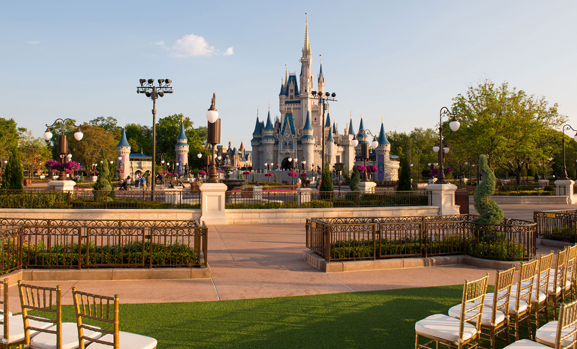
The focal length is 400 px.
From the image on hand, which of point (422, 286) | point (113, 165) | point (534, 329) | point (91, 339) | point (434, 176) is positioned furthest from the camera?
point (113, 165)

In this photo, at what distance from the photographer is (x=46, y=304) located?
6.28m

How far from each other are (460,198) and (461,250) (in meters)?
10.8

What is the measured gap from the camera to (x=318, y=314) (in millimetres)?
5643

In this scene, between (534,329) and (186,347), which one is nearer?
(186,347)

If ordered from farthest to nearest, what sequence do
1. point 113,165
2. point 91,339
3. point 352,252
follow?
point 113,165 → point 352,252 → point 91,339

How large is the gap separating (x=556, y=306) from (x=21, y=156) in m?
66.1

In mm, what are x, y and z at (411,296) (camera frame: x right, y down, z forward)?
(2004, 1993, 6571)

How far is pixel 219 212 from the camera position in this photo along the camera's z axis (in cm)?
1568

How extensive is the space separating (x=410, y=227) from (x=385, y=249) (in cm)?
81

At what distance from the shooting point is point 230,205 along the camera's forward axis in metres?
16.6

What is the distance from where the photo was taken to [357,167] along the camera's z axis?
2778cm

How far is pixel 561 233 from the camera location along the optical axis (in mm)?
11758

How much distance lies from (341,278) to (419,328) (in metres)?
3.85

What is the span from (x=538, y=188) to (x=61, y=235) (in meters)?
35.1

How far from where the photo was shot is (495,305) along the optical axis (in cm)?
418

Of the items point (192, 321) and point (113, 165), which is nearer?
point (192, 321)

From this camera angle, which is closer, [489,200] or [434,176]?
[489,200]

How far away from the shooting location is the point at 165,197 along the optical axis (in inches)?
685

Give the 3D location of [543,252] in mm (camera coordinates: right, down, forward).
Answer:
(6826, 2097, 10844)

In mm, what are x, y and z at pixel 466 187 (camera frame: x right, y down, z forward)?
(15562, 1191, 35327)

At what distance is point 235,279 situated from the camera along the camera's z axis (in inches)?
296

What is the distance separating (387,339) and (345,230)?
3.92 metres
